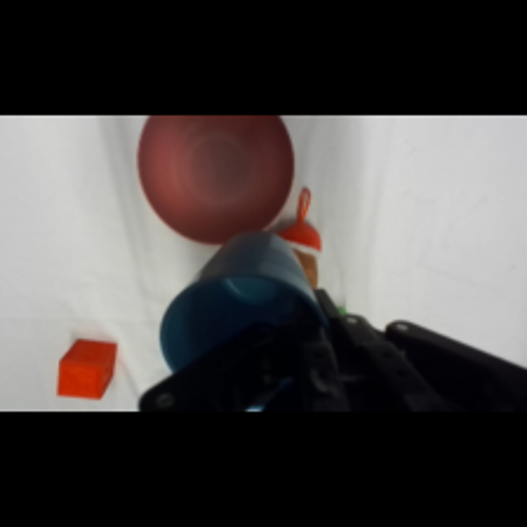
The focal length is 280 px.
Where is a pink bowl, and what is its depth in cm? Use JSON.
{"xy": [217, 177], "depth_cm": 37.6}
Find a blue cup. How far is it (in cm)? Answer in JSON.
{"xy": [241, 307], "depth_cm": 19.5}
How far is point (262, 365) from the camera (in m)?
0.109
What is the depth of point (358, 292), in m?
0.461
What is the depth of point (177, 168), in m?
0.362
